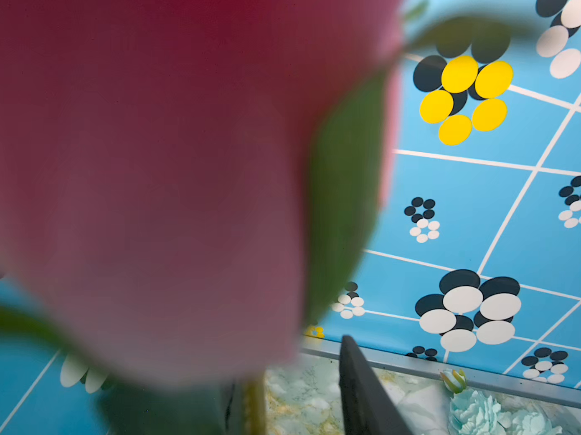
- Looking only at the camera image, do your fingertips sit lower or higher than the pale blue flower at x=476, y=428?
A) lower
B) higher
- B
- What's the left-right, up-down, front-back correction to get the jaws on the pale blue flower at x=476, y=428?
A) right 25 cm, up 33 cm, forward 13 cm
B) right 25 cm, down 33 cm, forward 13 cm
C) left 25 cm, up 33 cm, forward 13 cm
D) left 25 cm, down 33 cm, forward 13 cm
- B
